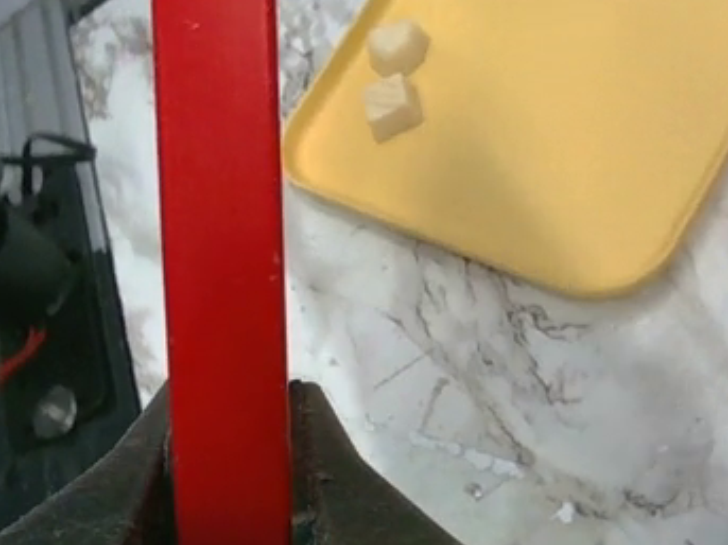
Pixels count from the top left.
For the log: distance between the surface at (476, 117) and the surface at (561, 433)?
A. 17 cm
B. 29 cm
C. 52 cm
A
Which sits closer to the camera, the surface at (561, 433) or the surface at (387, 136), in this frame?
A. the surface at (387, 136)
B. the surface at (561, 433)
B
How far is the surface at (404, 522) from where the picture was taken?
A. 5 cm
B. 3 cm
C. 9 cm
C
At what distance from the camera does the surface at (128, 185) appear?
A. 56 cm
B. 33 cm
A
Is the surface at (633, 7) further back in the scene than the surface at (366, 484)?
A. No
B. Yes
B
